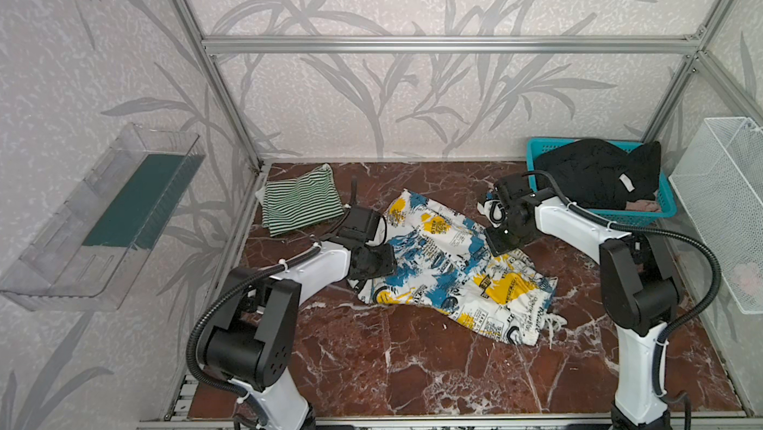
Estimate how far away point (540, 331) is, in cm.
86.5
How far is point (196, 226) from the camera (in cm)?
98.2
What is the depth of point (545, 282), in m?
0.892
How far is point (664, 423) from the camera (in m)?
0.653
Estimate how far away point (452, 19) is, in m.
0.945
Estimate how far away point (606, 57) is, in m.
1.031
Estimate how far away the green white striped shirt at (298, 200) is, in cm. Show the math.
Actual span ≈ 20.3 cm
Edge pixels: (262, 212), (335, 189)
Span in the image = √((335 − 262)² + (212 − 189)²) = 77 px
Focal length ≈ 400 px
Depth = focal length × actual span / span in the image = 400 × 20.3 / 77 = 105.5 cm
